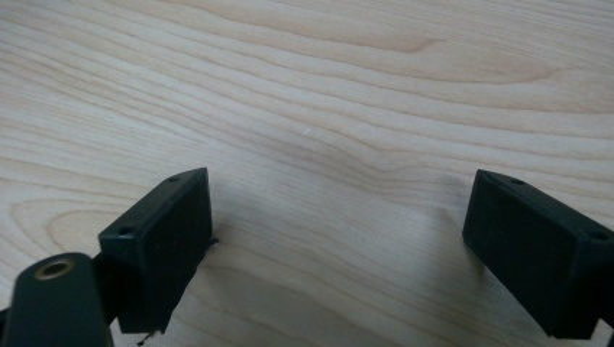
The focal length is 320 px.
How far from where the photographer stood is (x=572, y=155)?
0.382 feet

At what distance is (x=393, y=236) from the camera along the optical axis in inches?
4.07

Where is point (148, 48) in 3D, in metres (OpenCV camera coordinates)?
(-0.072, -0.057, 0.142)

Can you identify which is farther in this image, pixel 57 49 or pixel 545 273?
pixel 57 49

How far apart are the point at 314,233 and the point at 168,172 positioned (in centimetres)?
5.8

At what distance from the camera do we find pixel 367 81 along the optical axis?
13.2cm

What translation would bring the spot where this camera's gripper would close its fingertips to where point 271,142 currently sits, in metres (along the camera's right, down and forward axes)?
(-0.022, -0.018, 0.007)

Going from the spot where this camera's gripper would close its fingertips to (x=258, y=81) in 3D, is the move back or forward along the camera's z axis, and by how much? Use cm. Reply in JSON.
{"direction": "forward", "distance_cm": 2.0}

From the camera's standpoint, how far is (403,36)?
0.472 feet

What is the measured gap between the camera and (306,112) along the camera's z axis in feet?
0.410

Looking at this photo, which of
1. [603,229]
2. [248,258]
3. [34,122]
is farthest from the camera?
[34,122]

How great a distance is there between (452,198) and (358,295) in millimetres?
47

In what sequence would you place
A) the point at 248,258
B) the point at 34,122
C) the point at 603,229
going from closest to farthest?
1. the point at 603,229
2. the point at 248,258
3. the point at 34,122

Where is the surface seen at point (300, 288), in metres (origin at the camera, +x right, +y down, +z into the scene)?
(-0.002, 0.035, 0.096)

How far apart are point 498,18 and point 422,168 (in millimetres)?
95

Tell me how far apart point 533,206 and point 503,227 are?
0.033 ft

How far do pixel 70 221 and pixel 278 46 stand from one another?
0.106 metres

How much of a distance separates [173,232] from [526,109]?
136 mm

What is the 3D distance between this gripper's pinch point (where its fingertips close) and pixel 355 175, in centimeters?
1.0

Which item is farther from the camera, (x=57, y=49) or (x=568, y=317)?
(x=57, y=49)

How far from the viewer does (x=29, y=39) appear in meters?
0.146

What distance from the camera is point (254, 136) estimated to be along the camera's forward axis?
0.120 m

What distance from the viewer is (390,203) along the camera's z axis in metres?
0.108

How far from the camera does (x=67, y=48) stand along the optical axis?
14.3 centimetres

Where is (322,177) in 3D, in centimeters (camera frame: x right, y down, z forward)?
(0.6, 0.1, 11.3)

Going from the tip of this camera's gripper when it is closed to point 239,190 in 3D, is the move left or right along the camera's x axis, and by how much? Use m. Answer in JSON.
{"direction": "left", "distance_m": 0.032}

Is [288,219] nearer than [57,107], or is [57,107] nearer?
[288,219]
